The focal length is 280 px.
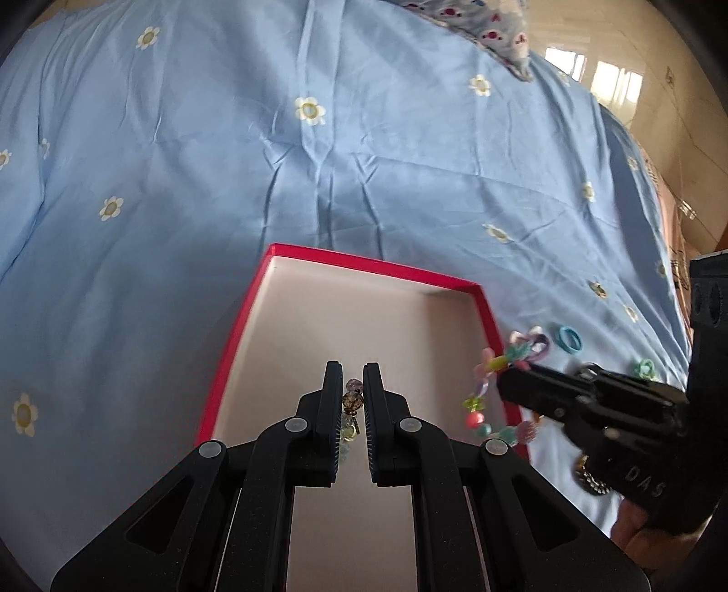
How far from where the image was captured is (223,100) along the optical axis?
0.934 ft

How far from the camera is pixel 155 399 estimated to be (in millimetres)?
158

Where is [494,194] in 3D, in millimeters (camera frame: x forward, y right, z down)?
(398, 236, -174)

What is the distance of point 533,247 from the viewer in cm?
36.6

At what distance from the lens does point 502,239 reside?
1.173ft

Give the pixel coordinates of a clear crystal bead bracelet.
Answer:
(351, 403)

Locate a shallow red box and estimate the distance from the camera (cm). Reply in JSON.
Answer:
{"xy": [364, 260], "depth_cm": 25.2}

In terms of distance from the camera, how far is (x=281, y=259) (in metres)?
0.248

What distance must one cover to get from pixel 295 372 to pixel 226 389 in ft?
0.167

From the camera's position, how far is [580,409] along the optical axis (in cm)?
8.4

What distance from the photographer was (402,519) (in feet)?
0.434

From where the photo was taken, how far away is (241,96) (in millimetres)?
287

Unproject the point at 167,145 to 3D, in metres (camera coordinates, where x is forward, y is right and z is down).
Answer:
(0.294, -0.263, -0.220)

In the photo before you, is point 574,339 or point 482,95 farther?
point 482,95

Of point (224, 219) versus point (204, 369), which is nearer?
point (204, 369)

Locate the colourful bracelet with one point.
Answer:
(489, 400)

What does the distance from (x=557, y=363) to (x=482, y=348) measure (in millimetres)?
103

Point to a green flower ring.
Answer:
(644,370)

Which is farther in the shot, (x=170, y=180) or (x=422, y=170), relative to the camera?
(x=422, y=170)

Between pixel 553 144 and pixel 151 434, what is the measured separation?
2.389 ft

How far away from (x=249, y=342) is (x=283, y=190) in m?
0.224
